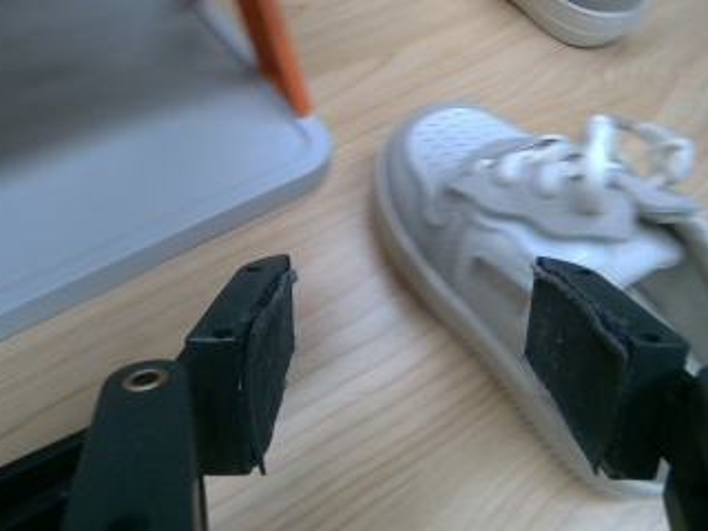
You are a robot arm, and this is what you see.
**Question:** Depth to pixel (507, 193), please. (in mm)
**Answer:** 148 mm or so.

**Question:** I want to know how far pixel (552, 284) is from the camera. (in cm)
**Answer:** 9 cm from the camera.

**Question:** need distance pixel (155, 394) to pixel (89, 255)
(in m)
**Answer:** Best guess: 0.13 m.

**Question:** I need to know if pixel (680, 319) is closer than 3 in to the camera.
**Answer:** No.

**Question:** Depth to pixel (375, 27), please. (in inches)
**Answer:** Roughly 11 in from the viewpoint.

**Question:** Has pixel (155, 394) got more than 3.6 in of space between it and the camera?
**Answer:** No.

